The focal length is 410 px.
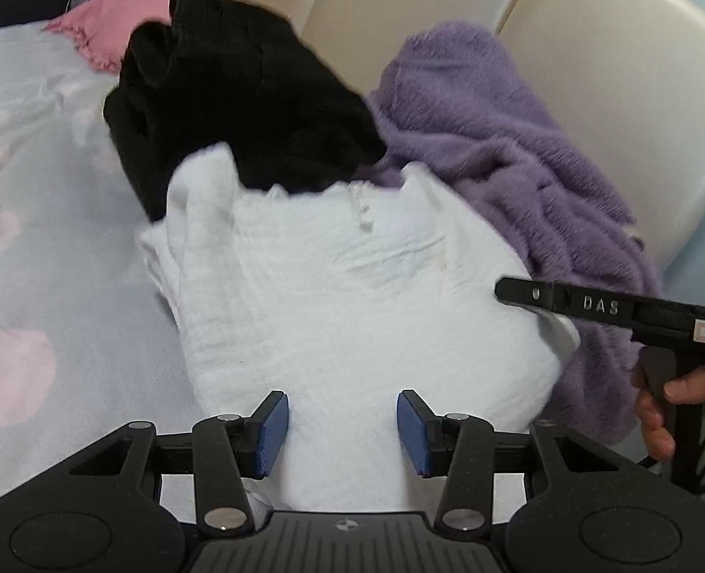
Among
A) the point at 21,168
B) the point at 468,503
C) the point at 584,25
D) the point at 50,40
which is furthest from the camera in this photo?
the point at 50,40

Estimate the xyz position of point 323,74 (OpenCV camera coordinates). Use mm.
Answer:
(-25, -183, 316)

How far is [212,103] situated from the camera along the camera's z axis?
26.7 cm

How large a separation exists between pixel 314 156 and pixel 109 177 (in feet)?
0.69

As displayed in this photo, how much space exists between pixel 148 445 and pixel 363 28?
0.90 metres

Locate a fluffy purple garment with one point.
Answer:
(518, 148)

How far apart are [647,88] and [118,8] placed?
112.0cm

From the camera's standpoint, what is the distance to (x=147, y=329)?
23.8 cm

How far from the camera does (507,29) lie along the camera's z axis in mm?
571

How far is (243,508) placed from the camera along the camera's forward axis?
61 millimetres

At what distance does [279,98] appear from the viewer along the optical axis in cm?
27.7

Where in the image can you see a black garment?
(235, 99)

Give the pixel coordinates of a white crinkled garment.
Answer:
(344, 289)

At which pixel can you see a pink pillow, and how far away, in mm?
(110,23), 660 mm

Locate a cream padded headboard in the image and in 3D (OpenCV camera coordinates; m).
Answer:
(632,66), at (0.442, -0.353, 0.454)

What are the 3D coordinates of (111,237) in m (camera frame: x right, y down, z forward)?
(-0.195, -0.042, 0.285)

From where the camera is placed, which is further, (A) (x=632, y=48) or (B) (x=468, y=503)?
(A) (x=632, y=48)

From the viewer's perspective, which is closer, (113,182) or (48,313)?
(48,313)

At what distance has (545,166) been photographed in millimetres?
438

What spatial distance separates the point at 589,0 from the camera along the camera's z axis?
447 millimetres

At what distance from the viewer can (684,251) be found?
50.1 centimetres

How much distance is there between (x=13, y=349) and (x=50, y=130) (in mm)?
342
